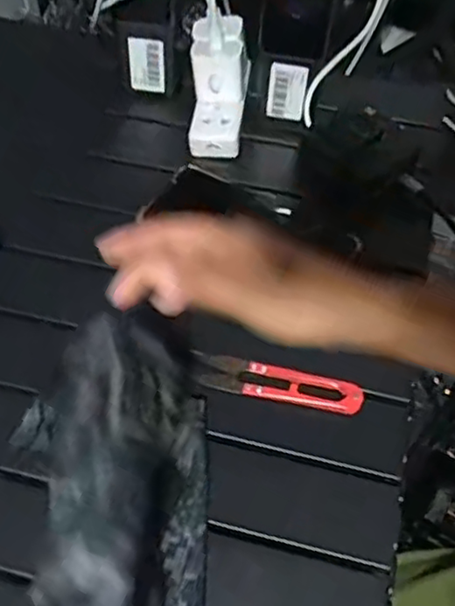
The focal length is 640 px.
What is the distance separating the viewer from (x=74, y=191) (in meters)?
0.548

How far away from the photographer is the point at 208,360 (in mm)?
452

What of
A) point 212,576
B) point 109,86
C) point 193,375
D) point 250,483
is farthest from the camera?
point 109,86

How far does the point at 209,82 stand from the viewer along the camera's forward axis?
56.8 centimetres

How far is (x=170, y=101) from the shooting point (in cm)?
60.9

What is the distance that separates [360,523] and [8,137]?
0.440 m

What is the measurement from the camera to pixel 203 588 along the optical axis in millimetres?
355

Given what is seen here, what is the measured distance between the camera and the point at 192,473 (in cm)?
39.8

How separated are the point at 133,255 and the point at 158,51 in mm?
300

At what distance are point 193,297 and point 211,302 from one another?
0.035 ft

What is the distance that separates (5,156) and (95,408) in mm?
330

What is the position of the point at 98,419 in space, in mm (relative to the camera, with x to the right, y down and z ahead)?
(-66, 60, 322)

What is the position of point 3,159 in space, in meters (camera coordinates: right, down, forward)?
(-0.196, -0.124, 0.567)

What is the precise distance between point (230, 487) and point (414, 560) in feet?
0.519

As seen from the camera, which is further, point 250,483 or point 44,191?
point 44,191

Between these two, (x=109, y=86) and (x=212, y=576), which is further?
(x=109, y=86)

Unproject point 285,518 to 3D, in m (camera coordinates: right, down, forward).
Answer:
(0.036, 0.135, 0.390)

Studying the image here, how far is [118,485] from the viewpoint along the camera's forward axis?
0.990ft

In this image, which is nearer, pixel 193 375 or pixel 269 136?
pixel 193 375

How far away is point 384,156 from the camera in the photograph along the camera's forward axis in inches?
21.12

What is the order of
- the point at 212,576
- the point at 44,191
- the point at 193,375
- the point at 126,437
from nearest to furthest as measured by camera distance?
the point at 126,437 < the point at 212,576 < the point at 193,375 < the point at 44,191

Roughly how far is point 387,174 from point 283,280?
0.254 meters

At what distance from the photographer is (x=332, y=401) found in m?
0.432
